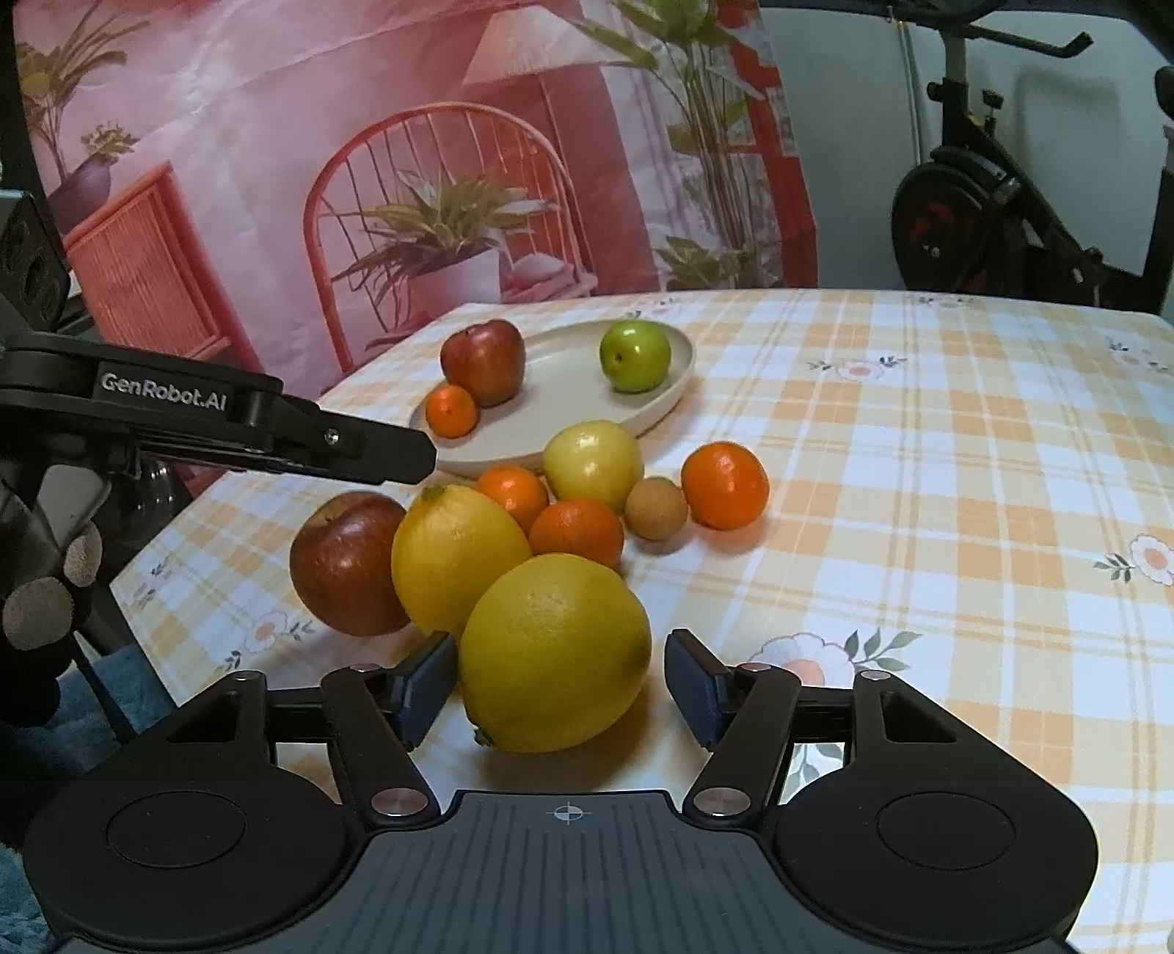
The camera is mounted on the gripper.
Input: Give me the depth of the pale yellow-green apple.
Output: 23.7 cm
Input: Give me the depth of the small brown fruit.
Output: 22.4 cm
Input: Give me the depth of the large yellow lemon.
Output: 12.3 cm
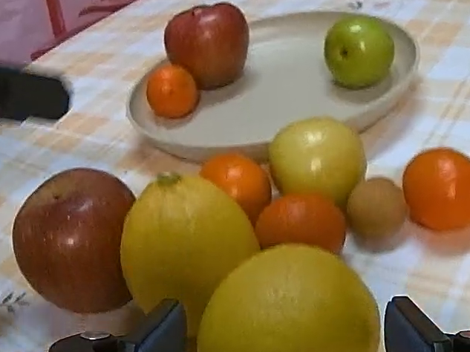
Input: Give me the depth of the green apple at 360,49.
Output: 33.5 cm
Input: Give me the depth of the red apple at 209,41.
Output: 36.3 cm
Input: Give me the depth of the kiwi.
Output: 23.7 cm
